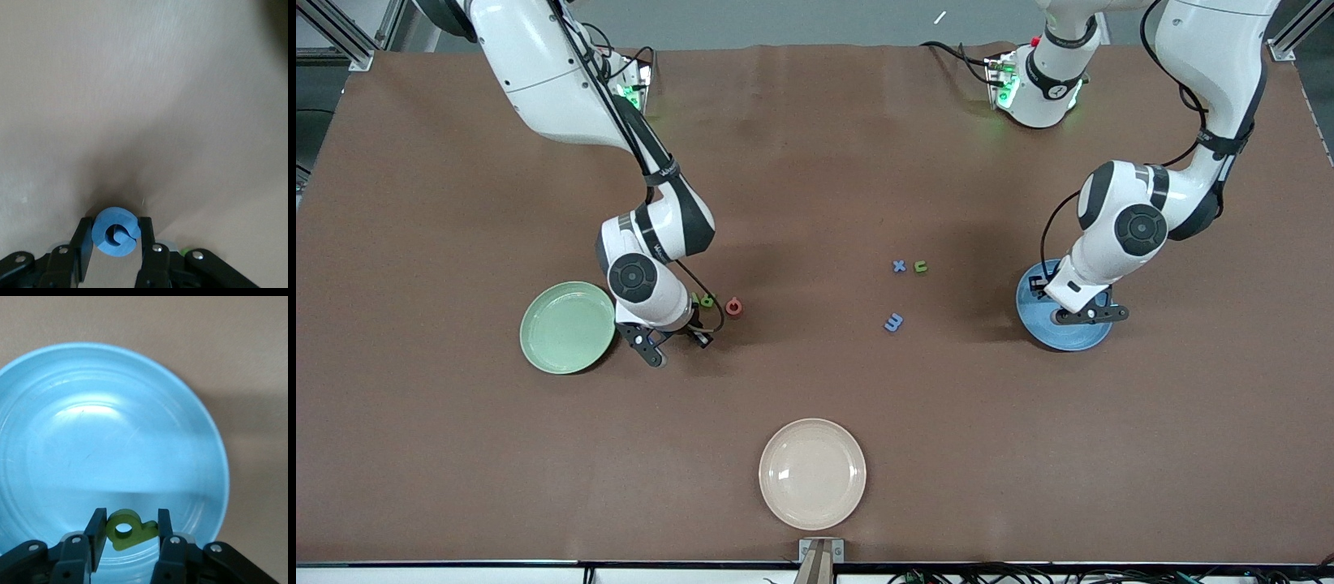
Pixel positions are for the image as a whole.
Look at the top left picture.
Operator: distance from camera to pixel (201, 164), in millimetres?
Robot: around 157mm
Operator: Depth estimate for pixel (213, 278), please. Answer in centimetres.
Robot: around 9.4cm
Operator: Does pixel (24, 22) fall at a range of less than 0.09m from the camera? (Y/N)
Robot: N
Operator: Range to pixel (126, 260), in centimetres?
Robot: around 16.4cm
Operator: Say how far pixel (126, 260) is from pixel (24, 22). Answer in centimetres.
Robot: around 16.9cm
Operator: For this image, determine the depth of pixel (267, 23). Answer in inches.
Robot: around 5.7in
